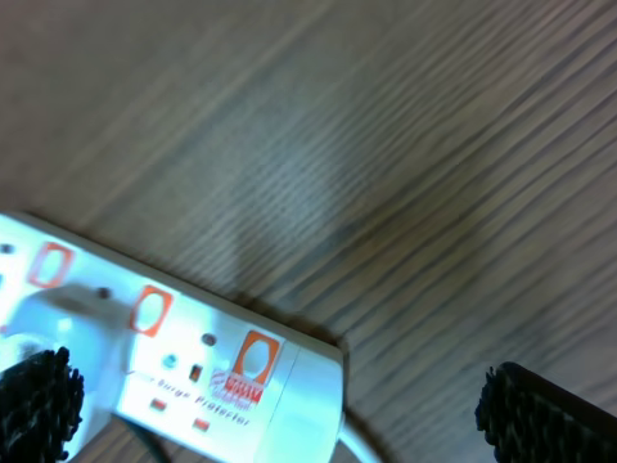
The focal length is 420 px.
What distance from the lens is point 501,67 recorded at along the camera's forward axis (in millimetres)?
195

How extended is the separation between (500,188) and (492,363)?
0.276ft

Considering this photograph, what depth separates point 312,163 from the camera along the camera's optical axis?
204 mm

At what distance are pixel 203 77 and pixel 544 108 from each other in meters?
0.16

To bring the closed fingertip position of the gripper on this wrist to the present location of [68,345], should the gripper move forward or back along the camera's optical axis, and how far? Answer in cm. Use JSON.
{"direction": "forward", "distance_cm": 6.4}

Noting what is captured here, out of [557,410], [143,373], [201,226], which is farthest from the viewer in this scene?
[201,226]

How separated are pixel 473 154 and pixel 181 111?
0.14 meters

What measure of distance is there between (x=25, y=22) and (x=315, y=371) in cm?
23.1

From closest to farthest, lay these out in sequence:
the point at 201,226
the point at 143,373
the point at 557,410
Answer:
the point at 557,410, the point at 143,373, the point at 201,226

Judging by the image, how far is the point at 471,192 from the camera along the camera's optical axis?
0.20 metres

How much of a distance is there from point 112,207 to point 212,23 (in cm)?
10.6

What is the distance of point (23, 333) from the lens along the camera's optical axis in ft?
0.52

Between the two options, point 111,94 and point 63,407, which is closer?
point 63,407

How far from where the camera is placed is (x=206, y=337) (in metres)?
0.19

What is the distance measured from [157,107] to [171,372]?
13.0 cm

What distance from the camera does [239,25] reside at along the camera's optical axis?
202 millimetres

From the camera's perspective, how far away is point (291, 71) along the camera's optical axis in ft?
0.66

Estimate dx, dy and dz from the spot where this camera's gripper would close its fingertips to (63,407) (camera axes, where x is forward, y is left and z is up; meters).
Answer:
(-0.010, 0.047, -0.003)

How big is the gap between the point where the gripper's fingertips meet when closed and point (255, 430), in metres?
0.11

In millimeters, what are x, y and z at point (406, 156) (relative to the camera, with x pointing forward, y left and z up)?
(201, -47, 36)

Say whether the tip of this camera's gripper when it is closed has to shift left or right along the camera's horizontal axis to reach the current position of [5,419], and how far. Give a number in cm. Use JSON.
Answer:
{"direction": "left", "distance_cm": 4.7}

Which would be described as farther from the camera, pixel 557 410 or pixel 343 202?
pixel 343 202

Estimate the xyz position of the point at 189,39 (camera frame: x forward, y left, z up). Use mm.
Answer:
(204, 59, 96)

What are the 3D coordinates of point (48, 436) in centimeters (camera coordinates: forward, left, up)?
(8.0, 5.2, -4.1)

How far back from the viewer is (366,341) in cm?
20.9

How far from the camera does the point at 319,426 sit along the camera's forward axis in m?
0.19
